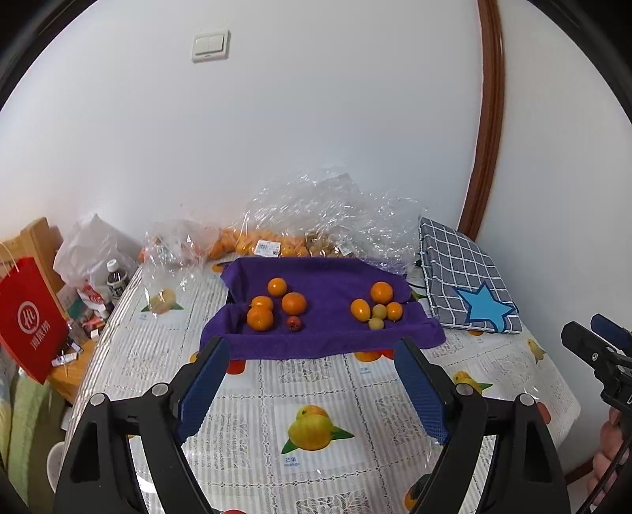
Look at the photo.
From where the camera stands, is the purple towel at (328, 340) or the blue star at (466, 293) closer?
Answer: The purple towel.
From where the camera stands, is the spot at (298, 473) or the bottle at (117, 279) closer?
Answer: The spot at (298, 473).
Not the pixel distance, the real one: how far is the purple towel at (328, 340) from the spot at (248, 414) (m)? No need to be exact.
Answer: About 0.15 m.
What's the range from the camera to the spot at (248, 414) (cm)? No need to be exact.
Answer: About 26 cm.
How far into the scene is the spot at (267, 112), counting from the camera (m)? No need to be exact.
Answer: About 0.48 m.
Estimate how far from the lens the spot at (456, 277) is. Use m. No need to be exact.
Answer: About 0.50 m.
